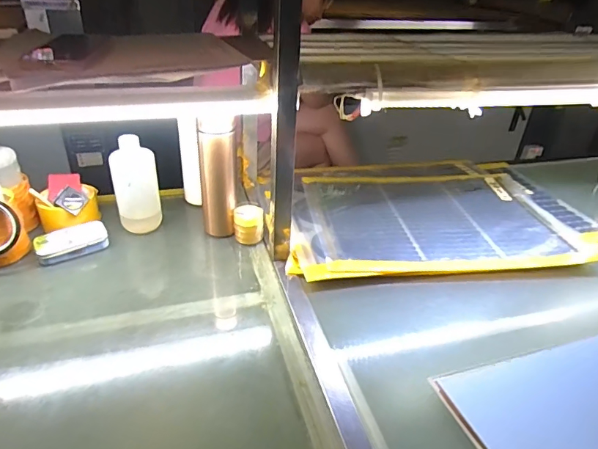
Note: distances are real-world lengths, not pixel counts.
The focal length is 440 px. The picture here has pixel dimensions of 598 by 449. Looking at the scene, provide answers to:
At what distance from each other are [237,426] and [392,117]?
6.188 ft

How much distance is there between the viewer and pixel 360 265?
0.71 meters

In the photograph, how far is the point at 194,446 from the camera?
461 mm

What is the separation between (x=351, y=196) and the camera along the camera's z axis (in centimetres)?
95.5

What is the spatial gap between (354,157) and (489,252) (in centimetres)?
107.6

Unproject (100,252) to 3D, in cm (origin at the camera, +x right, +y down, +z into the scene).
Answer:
(-34.7, 4.9, 75.5)

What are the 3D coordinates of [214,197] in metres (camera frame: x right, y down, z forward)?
(-0.148, -0.047, 0.759)

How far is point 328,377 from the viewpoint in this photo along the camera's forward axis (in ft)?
1.79

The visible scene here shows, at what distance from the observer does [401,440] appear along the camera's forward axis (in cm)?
57.0

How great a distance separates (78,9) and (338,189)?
1.17 m

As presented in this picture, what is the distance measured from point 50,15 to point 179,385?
1401 millimetres

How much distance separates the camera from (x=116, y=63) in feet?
1.92

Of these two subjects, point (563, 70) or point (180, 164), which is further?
point (180, 164)

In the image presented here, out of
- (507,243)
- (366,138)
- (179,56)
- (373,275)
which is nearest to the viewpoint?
(179,56)

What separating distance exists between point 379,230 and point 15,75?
61.4cm

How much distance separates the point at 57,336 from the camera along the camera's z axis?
1.890 feet

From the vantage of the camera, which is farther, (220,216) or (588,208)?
(588,208)

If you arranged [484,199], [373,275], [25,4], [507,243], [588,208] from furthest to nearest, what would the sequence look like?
1. [25,4]
2. [588,208]
3. [484,199]
4. [507,243]
5. [373,275]

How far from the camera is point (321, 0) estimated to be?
1483mm

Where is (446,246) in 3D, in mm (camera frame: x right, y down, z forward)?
(270, 39, 812)

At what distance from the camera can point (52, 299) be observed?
0.65 m

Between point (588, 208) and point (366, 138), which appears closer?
point (588, 208)

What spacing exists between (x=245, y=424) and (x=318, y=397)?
91 mm
